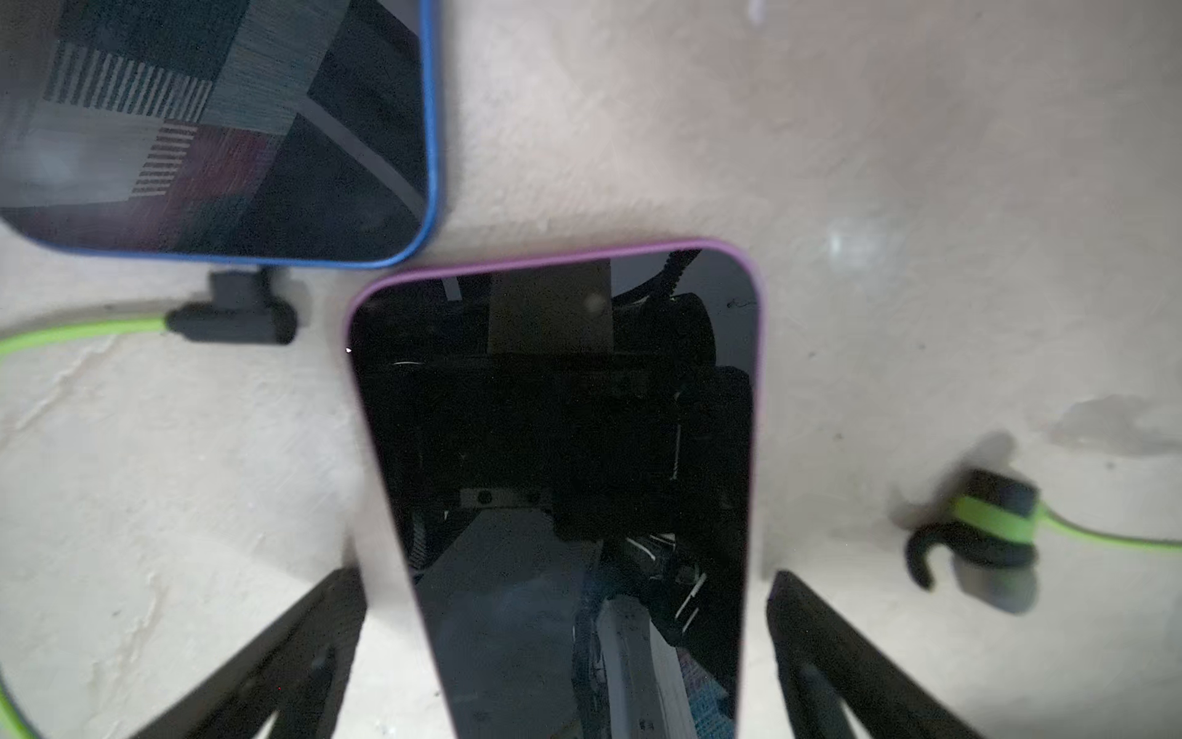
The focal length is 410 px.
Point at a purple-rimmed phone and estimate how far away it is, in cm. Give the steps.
Position in the image: (556, 380)
Edge pixels: (386, 488), (750, 488)
Size in the image = 750 - 386 = 364 px
True size ≈ 7.8 cm
Depth = focal length * true size / size in the image = 410 * 7.8 / 364 = 8.8 cm
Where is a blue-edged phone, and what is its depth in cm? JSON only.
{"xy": [211, 129], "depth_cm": 6.2}
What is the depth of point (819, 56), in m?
0.067
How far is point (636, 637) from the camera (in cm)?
10.1
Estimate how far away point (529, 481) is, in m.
0.088
